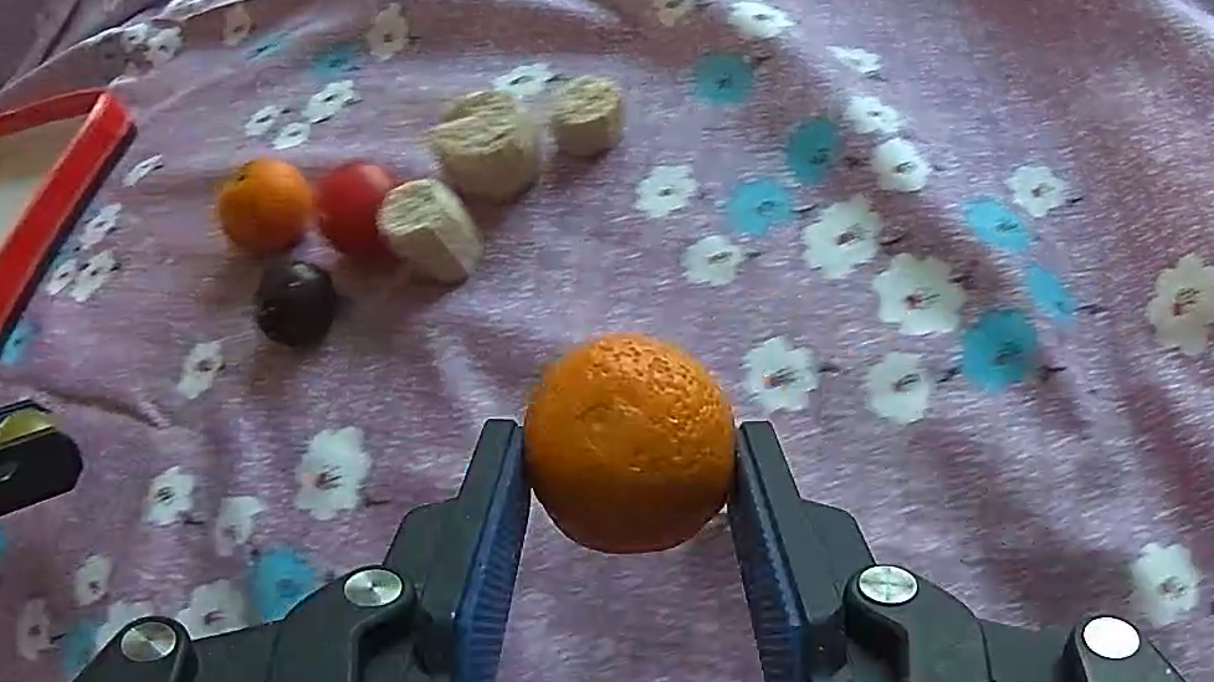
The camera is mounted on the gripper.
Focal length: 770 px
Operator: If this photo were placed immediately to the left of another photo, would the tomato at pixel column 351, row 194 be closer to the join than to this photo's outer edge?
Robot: no
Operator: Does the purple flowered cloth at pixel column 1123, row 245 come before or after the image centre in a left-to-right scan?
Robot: after
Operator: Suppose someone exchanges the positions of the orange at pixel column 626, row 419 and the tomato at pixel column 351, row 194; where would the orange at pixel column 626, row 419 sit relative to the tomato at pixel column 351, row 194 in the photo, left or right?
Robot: left
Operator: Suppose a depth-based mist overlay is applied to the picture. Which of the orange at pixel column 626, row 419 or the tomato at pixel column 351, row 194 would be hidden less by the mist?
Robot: the orange
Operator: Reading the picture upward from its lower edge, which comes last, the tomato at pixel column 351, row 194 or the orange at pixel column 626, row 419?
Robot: the tomato
